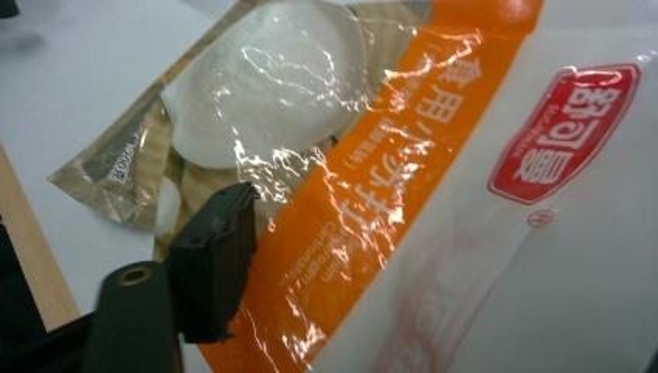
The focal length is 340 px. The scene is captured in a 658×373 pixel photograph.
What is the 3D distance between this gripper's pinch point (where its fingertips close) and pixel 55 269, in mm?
156

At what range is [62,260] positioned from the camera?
163 mm

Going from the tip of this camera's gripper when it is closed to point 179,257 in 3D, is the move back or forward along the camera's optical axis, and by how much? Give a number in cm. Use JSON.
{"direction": "back", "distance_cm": 4.4}

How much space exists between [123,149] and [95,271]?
2.51 inches

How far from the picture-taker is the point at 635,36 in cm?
12.0

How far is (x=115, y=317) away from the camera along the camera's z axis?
0.056 meters

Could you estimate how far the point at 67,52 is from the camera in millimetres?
228

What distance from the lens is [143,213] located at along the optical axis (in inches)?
6.36

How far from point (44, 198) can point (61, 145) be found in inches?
1.29

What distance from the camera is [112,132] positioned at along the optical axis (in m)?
0.188

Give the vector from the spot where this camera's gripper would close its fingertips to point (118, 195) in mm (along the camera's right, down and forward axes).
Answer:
(-115, -2, 57)

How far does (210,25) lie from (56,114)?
4.30 inches

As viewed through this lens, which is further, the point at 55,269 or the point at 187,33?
the point at 187,33

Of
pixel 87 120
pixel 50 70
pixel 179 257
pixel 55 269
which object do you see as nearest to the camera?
pixel 179 257

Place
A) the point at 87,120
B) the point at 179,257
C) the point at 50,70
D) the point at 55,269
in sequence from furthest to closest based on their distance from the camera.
the point at 50,70, the point at 87,120, the point at 55,269, the point at 179,257

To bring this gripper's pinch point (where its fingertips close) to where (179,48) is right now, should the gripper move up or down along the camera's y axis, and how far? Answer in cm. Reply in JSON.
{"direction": "up", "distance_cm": 8.9}

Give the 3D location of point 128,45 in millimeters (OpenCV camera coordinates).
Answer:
(-129, -90, 216)

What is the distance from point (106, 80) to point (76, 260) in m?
0.113

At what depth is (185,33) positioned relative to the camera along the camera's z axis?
0.679ft

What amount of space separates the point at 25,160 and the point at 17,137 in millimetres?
22

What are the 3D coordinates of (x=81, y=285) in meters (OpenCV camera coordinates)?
(-0.115, 0.046, 0.156)

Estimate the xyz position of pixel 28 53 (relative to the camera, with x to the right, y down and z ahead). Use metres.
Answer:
(-0.212, -0.094, 0.238)

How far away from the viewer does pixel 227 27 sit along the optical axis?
0.199 meters

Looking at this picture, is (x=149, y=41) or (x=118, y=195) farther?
(x=149, y=41)

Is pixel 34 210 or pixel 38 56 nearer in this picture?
pixel 34 210

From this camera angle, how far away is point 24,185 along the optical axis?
7.43 inches
